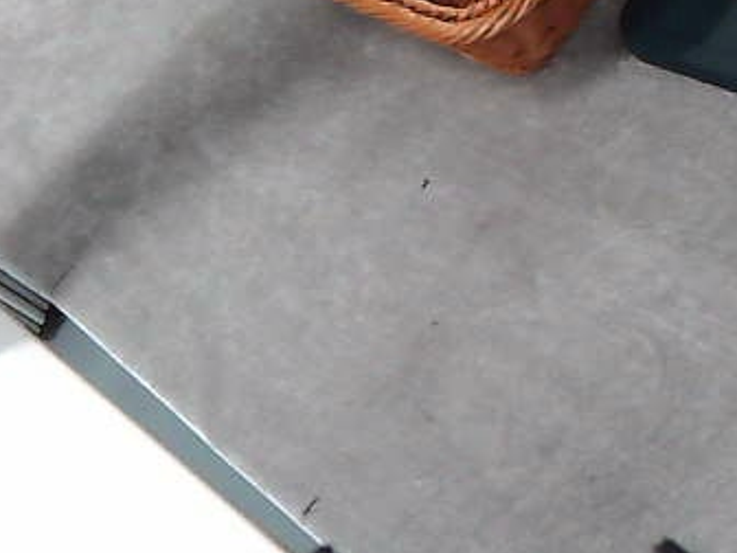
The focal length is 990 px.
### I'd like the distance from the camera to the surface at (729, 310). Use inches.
13.9 inches

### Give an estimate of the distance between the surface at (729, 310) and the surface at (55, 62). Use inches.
18.6 inches

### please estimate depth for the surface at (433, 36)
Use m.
0.419 meters

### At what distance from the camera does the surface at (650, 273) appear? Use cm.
37.8 centimeters

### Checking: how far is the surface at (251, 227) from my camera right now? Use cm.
50.1 centimeters

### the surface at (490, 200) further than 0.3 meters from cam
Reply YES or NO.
YES

